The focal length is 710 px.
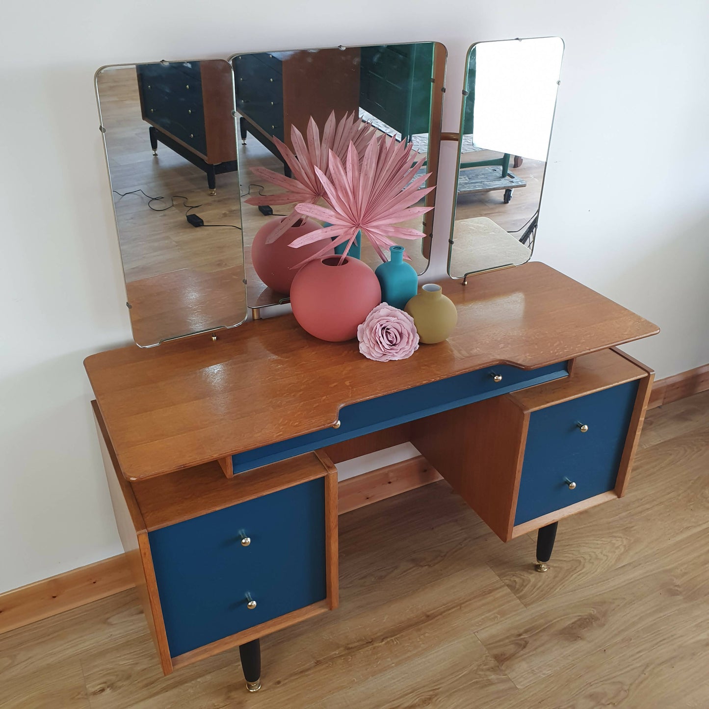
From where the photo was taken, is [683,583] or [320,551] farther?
[683,583]

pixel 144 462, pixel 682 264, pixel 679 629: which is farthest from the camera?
pixel 682 264

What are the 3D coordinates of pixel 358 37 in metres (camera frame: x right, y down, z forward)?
(0.01, -0.64, 1.43)

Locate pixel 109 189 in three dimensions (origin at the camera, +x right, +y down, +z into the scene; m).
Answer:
(-0.47, -0.31, 1.35)

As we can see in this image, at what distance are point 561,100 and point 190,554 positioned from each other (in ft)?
4.45

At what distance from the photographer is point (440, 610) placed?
1.75 metres

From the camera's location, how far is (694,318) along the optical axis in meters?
2.43

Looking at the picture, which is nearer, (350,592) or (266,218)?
(266,218)

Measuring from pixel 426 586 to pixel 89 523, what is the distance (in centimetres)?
85

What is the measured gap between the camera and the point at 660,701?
1.55 metres

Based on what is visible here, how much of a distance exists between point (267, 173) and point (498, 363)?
60 cm

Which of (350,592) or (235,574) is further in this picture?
(350,592)

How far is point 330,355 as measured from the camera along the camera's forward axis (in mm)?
1410

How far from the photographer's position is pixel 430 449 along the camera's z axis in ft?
6.09

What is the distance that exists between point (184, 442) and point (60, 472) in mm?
589

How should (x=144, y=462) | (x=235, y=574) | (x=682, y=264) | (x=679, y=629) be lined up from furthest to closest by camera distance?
1. (x=682, y=264)
2. (x=679, y=629)
3. (x=235, y=574)
4. (x=144, y=462)

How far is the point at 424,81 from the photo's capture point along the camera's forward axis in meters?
1.50

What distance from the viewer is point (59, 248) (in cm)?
135

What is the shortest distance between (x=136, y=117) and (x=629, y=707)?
1.56 metres

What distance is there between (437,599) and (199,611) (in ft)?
2.25

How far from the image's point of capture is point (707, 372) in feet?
8.50

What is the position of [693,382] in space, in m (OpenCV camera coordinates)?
(1.23, 0.10, 2.57)

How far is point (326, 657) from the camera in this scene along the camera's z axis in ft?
5.37
